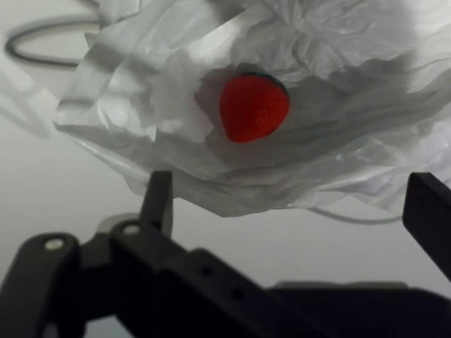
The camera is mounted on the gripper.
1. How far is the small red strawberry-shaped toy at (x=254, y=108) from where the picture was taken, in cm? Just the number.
26
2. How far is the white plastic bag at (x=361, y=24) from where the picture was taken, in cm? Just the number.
27
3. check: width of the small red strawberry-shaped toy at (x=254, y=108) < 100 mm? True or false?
true
